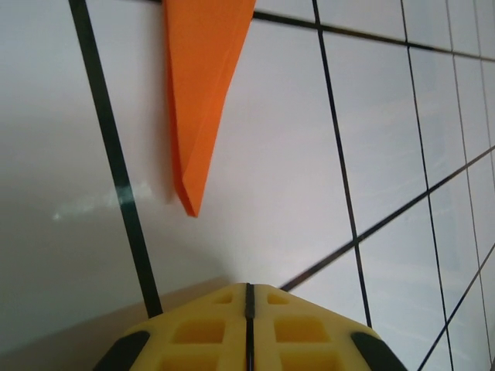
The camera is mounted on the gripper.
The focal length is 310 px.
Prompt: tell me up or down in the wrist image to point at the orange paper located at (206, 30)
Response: Direction: up.

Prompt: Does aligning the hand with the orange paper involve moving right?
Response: no

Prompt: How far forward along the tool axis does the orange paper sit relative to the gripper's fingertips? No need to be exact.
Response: Approx. 3 cm.

